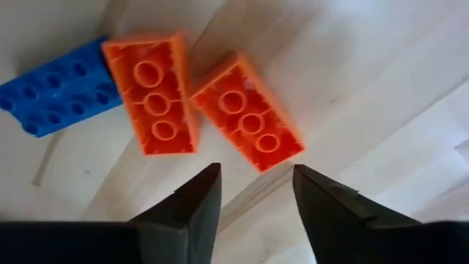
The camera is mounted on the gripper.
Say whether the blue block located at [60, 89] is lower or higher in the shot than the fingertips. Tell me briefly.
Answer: The blue block located at [60, 89] is higher in the shot.
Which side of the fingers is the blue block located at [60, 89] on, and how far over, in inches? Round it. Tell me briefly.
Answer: Around 4 in left.
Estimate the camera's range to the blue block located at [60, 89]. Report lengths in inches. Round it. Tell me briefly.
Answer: 4 in.
